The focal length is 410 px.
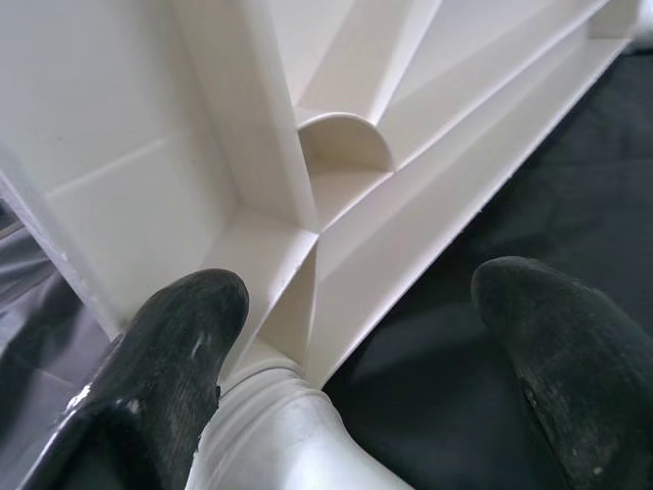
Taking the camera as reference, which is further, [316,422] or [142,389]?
[316,422]

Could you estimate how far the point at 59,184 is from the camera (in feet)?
0.26

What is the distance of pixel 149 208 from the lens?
0.324 feet

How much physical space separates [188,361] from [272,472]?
4.5 cm

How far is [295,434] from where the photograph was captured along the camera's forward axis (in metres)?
0.10

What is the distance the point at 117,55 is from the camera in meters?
0.09

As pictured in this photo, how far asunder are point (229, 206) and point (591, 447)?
96 mm

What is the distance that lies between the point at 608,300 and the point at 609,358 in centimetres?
1.3

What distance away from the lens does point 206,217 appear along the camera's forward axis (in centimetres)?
11.0

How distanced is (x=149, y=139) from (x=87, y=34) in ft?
0.08

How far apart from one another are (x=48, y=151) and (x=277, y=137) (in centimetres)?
4.8

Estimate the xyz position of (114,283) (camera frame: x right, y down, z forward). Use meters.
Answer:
(-0.045, 0.010, 0.088)

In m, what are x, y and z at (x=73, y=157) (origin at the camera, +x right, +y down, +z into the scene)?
(-0.050, -0.016, 0.082)

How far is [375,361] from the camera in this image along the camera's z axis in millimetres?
147

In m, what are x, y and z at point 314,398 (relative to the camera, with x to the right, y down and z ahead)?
(-0.003, 0.044, 0.113)

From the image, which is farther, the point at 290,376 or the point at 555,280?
the point at 290,376

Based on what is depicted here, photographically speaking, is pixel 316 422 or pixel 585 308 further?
pixel 316 422

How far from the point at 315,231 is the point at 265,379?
0.137 feet

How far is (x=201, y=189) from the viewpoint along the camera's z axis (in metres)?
0.11

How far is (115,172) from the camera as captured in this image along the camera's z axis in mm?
90

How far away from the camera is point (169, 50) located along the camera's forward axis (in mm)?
94
